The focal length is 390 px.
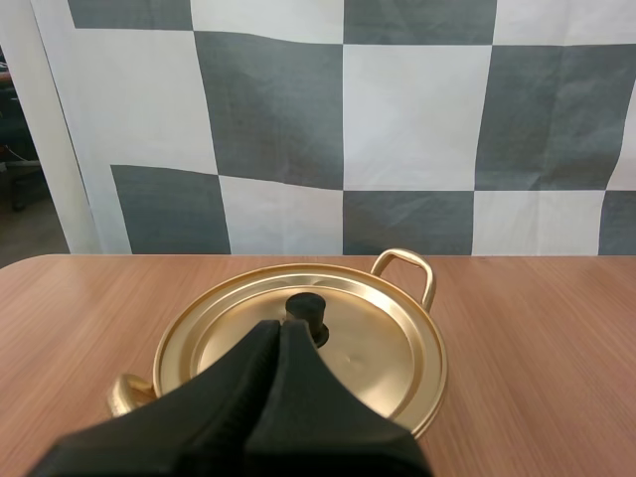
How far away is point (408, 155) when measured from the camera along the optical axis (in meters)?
0.440

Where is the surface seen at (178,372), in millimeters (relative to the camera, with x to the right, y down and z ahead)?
(-80, 73, 209)

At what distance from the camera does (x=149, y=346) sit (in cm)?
32.9

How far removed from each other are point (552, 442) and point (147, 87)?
50.3cm

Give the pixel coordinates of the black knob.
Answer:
(306, 305)

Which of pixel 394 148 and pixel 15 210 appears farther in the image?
pixel 15 210

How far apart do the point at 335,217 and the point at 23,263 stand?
14.64 inches

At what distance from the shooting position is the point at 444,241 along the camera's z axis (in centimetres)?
46.3

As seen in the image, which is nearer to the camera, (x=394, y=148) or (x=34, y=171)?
(x=394, y=148)

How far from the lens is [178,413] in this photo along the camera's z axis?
0.063m

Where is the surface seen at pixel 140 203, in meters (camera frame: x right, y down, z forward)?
(-0.249, -0.047, 0.520)

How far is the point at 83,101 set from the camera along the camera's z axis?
18.38 inches

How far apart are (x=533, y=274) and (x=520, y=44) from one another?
0.248m

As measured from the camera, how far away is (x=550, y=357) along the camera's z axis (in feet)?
1.035

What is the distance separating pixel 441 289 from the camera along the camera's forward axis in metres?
0.402

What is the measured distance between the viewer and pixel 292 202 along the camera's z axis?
1.536 feet

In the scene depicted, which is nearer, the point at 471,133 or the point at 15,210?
the point at 471,133

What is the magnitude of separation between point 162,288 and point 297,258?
0.493 feet
